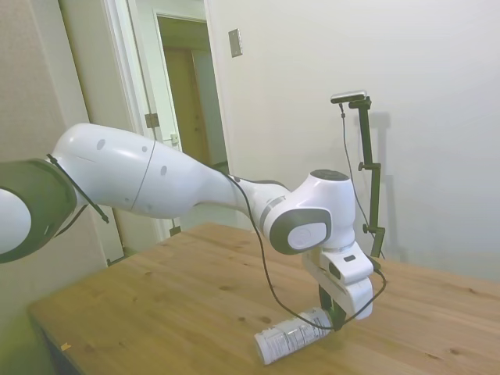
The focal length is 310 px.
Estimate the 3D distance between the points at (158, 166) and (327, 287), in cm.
41.3
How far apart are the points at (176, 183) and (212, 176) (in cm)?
13.2
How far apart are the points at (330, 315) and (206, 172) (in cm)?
42.7
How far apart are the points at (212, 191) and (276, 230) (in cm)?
13.8
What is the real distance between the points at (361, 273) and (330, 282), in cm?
8.6
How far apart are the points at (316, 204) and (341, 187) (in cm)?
5.1
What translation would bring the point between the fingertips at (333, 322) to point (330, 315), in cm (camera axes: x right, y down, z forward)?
-0.3, -1.1, 0.9
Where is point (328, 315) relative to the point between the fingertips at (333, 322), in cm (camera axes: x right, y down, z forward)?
-0.8, -1.2, 0.7
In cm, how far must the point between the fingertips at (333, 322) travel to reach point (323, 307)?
3.7
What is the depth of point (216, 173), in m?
0.55
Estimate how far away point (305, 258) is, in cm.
68.6
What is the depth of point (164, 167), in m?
0.41
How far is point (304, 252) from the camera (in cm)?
68.6
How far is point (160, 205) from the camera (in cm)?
41.6
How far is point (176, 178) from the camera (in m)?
0.41
